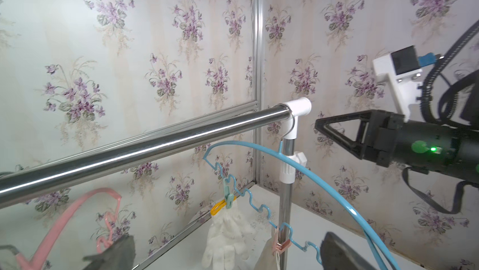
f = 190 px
How much higher or lower than the tool line is the pink clip seen at <278, 245>, as seen by the wrist camera (centimetres)?

down by 26.5 cm

how far do I still have to push forward to be even with the pink clip seen at <278, 245>
Measure in centimetres.

18.1 cm

distance left right from fingers to the pink clip seen at <278, 245> (centimetres)?

right by 9.9 cm

